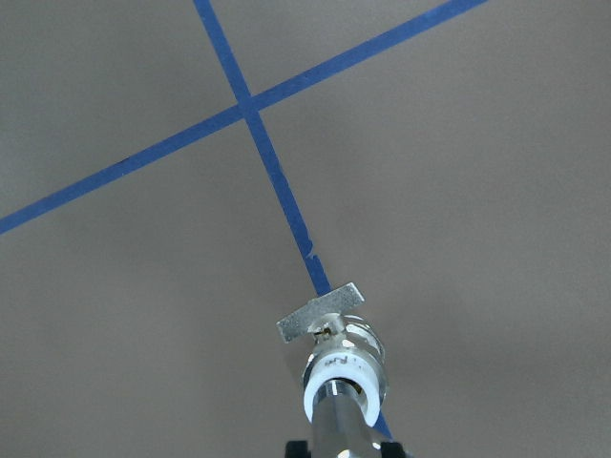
- closer one? pixel 570,186 / the pipe seen at 336,421
Answer in a sentence.
- Measured from the camera, the closer of pixel 570,186 and the pipe seen at 336,421 is the pipe seen at 336,421.
- distance from camera to pixel 353,369? Round it. Answer in a sentence.
- Measured from the camera, pixel 353,369 is 8 inches away.
- What's the camera depth reading for pixel 265,281? Round it. Answer in a sentence.
- Pixel 265,281 is at a depth of 12 inches.
- How far does the camera sit from pixel 52,423? Round it. Answer in a sentence.
- The camera is separated from pixel 52,423 by 13 inches.
